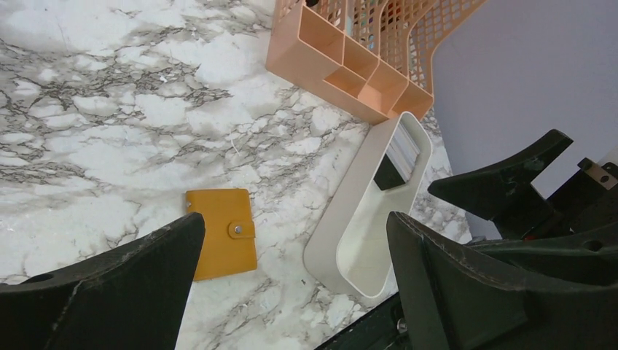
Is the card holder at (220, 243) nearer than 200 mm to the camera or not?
no
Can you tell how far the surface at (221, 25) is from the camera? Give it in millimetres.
Roughly 458 mm.
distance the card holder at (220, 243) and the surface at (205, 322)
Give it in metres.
About 0.09 m apart.
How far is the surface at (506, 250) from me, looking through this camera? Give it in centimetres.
21 cm from the camera.
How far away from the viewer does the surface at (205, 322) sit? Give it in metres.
0.36 m or so.
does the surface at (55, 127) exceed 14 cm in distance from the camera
yes
